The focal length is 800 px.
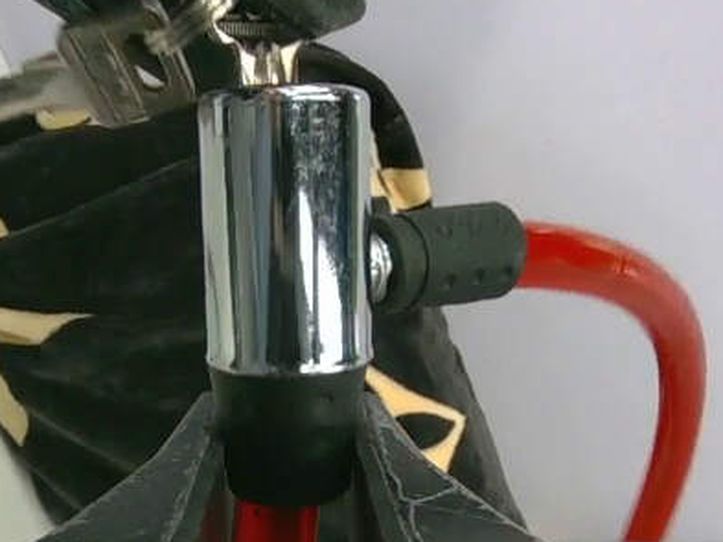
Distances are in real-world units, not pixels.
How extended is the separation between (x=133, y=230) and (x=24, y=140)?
12.9 cm

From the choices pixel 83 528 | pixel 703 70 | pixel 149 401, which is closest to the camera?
pixel 83 528

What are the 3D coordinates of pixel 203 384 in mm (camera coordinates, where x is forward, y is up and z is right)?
(482, -71, -98)

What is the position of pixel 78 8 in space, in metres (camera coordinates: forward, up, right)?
(0.106, 0.035, -0.038)

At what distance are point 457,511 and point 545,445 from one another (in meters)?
0.607

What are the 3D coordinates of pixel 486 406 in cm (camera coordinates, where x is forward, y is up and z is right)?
(67.5, -11.5, 10.4)

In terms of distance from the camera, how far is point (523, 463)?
67.0 cm

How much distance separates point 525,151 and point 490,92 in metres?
0.056

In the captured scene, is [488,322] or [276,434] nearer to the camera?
[276,434]

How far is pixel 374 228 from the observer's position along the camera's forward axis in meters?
0.134

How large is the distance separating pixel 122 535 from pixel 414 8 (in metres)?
0.650

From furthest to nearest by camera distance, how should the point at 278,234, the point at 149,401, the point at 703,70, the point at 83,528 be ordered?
1. the point at 703,70
2. the point at 149,401
3. the point at 278,234
4. the point at 83,528

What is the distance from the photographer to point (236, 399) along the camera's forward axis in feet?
0.385

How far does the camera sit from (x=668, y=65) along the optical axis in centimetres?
63.8

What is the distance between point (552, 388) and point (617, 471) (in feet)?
0.275

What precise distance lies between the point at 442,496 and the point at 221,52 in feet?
0.218

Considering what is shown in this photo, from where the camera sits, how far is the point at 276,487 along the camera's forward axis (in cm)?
11.6

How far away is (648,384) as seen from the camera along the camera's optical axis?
648mm

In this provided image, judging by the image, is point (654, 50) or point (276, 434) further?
point (654, 50)

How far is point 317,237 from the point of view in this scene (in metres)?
0.115

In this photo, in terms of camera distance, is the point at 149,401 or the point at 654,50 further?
the point at 654,50

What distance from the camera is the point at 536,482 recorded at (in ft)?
2.192

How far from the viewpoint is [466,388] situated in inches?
23.64
